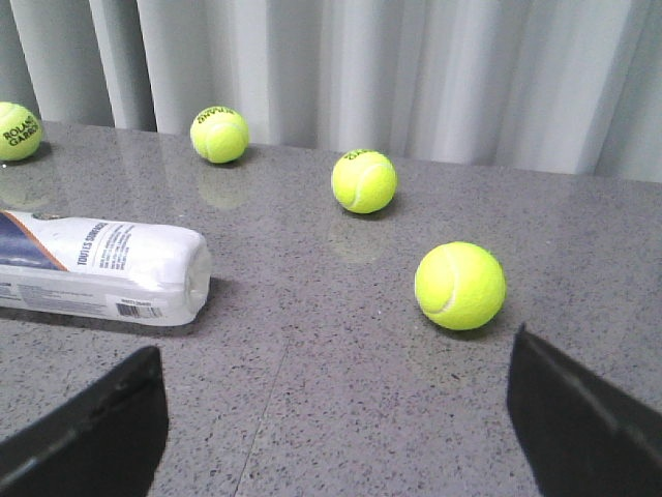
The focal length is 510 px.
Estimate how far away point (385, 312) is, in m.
0.417
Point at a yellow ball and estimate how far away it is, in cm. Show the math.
Position in the image: (460, 280)
Edges: (415, 285), (506, 285)
Size in the image = 506 - 415 = 91 px
Actual size ≈ 6.7 cm
Distance = focal length × actual size / size in the image = 510 × 6.7 / 91 = 37.5 cm
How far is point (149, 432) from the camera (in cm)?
10.3
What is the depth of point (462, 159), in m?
0.663
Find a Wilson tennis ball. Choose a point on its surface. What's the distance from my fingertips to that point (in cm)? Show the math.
Where the fingertips would meet: pixel (340, 376), depth ≈ 11.7 cm
Wilson tennis ball: pixel (219, 129), depth ≈ 59.4 cm
Ahead = object depth - fingertip depth = 59.4 - 11.7 = 47.7 cm
Right of the fingertips ≈ -12.9 cm
Down from the fingertips ≈ -15.6 cm
Total distance = √(ahead² + right² + down²) = √(47.7² + (-12.9)² + (-15.6)²) = 51.8 cm
